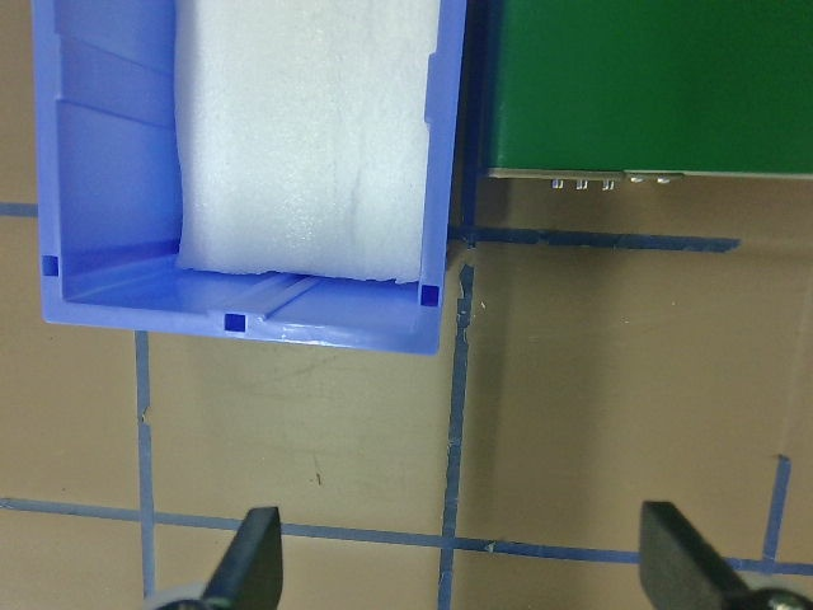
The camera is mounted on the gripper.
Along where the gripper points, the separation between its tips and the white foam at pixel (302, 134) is 24.3 centimeters.
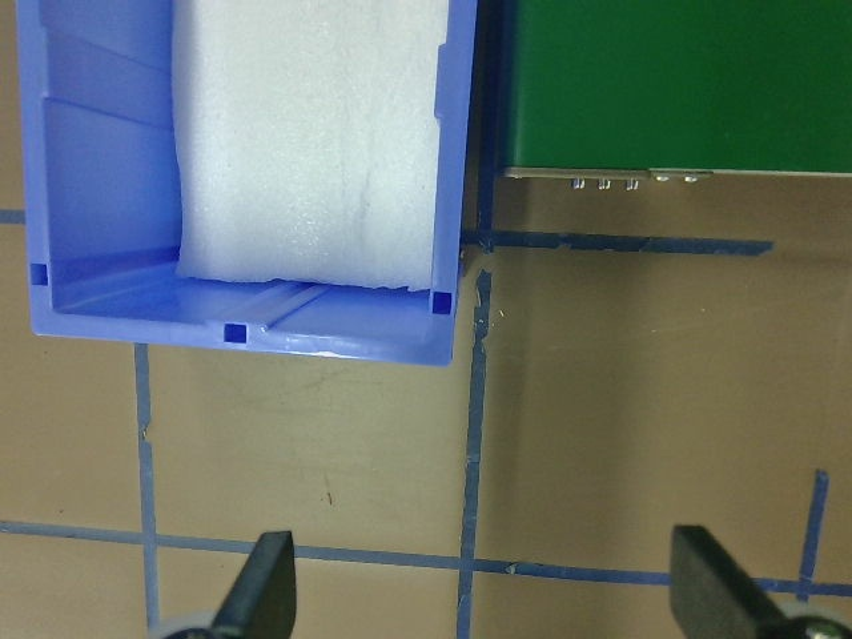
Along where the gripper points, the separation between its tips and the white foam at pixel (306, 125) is 23.8 centimeters.
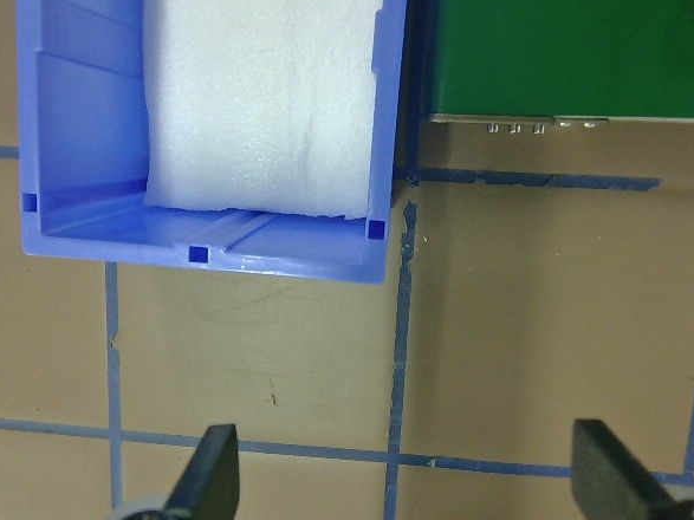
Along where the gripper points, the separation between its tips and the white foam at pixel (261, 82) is 24.9 centimeters.
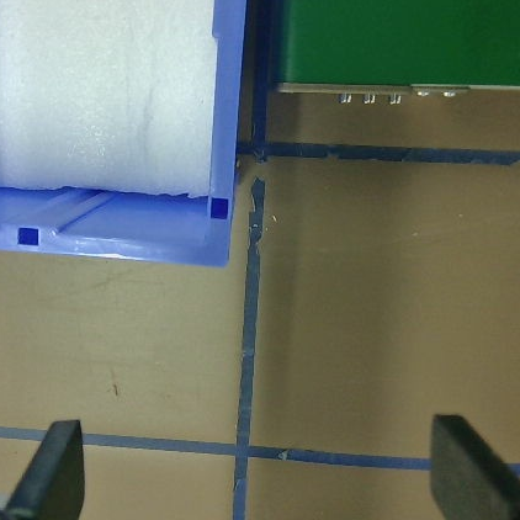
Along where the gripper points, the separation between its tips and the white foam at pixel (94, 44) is 23.9 centimeters.
